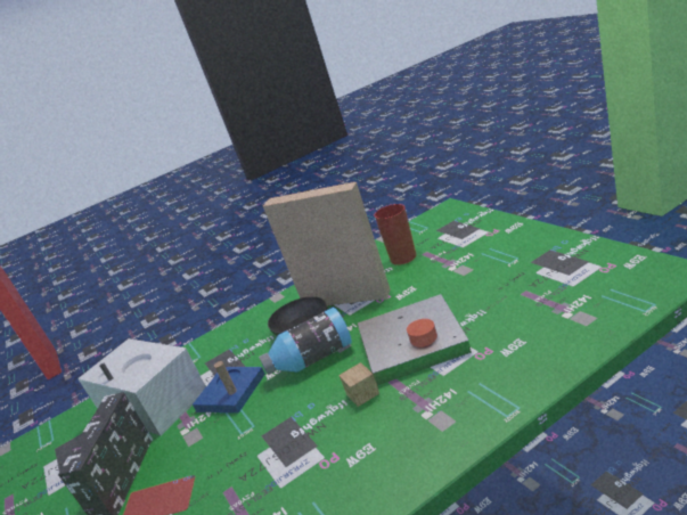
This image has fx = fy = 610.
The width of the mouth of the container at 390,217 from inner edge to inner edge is 0.05 m.
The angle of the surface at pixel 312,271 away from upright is 0 degrees.
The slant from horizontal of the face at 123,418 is 90 degrees.
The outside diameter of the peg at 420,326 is 0.04 m.
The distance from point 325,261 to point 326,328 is 0.15 m.
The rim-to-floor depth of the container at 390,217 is 0.09 m.
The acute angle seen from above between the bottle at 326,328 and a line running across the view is 24 degrees.
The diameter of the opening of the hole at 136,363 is 0.05 m.
